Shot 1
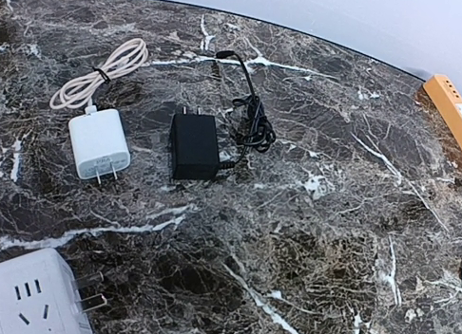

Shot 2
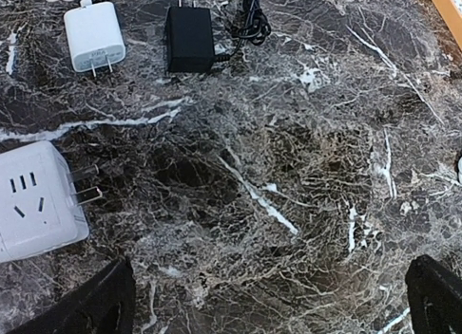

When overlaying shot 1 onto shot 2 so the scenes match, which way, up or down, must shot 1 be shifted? Up
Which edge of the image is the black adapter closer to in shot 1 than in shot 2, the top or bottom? Bottom
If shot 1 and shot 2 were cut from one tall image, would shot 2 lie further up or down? Down
